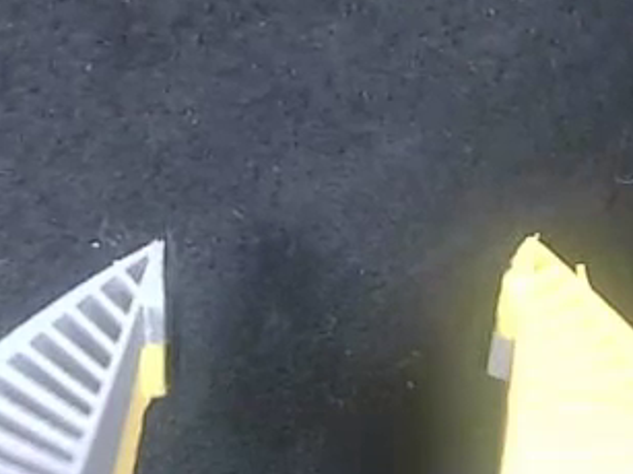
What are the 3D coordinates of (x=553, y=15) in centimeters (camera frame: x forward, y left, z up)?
(15.0, -3.8, 3.6)

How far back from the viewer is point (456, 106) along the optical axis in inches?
5.91

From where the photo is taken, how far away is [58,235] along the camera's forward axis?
0.14m

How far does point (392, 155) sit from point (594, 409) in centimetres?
6.3

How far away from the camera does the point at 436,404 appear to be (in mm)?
158

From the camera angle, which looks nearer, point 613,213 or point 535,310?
point 535,310

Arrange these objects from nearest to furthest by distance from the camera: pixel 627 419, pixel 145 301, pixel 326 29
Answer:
pixel 627 419
pixel 145 301
pixel 326 29

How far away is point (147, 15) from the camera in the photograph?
0.461 ft

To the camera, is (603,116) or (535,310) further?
(603,116)

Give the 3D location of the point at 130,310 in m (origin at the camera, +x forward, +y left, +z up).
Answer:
(0.114, 0.023, -0.009)

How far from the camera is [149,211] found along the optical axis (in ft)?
0.48

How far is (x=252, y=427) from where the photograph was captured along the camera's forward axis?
15.4 cm

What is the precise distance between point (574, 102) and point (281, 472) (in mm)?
76

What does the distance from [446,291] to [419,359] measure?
1.2 centimetres

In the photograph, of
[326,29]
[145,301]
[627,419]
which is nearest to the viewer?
[627,419]

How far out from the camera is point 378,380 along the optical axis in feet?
0.51

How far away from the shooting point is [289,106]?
14.6 centimetres

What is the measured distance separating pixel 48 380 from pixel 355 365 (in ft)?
0.21

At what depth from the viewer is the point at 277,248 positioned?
5.89 inches

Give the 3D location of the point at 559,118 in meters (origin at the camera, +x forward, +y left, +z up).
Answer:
(0.153, -0.039, 0.019)

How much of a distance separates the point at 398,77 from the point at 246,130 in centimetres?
2.6
